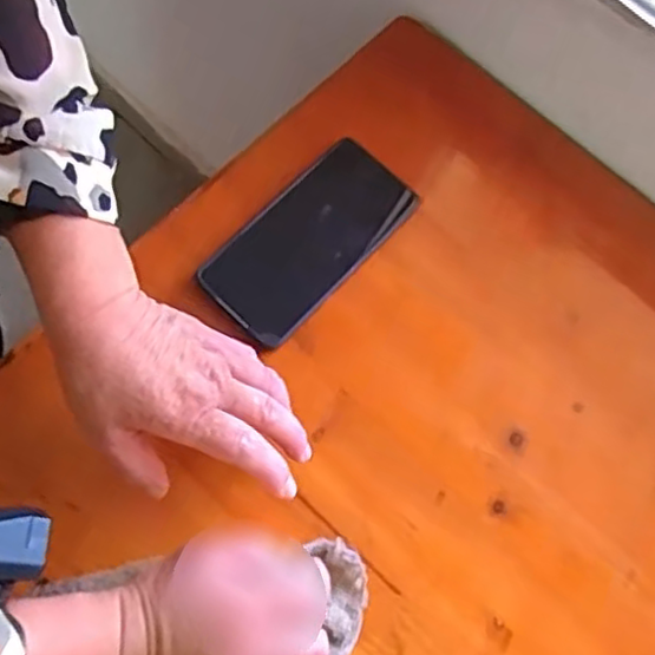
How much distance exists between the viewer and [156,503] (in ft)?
1.621

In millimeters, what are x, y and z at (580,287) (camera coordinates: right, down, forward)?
(186, -31, 577)

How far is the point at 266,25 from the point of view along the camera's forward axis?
0.674m

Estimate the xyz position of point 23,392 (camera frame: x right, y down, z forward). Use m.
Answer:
(-0.196, 0.041, 0.504)

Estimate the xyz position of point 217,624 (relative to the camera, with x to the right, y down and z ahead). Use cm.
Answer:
(-5.8, 15.5, 42.8)

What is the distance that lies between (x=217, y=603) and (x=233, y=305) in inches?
7.35

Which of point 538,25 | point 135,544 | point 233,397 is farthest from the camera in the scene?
point 538,25

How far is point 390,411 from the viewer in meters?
0.533

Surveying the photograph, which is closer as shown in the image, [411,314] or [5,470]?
[5,470]

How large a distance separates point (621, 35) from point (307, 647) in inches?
16.96

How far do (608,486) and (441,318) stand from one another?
0.506 feet

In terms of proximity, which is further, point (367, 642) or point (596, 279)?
point (596, 279)

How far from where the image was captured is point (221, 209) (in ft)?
1.752

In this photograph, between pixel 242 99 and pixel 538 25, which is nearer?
pixel 538 25

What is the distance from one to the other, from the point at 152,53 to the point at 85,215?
0.406 m

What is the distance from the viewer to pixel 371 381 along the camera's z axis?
0.538 meters

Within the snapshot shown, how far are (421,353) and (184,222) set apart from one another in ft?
0.614

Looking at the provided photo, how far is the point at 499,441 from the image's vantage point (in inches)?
21.12

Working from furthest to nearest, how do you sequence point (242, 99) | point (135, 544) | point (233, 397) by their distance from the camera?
point (242, 99) → point (135, 544) → point (233, 397)

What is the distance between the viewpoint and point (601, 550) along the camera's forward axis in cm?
52.1

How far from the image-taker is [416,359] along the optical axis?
0.547 m

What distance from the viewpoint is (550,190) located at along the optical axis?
0.600m

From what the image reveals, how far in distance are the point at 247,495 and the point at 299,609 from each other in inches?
3.18
